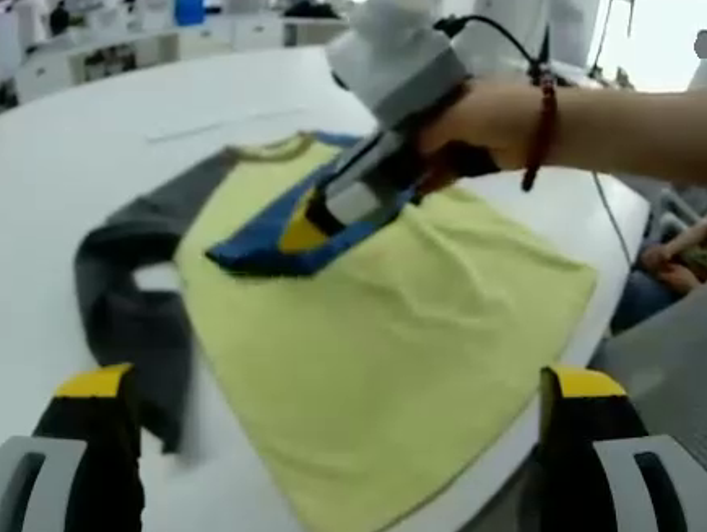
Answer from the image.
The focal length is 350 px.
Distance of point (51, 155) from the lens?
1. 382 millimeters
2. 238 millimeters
1.
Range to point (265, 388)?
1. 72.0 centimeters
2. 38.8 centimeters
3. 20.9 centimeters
3.
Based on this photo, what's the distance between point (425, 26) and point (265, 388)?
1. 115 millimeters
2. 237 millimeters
2.
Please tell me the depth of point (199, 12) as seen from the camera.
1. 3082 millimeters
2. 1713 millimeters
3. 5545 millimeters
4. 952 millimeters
2.
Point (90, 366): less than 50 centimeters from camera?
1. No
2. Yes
2.
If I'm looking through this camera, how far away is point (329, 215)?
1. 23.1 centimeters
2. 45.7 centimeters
1.
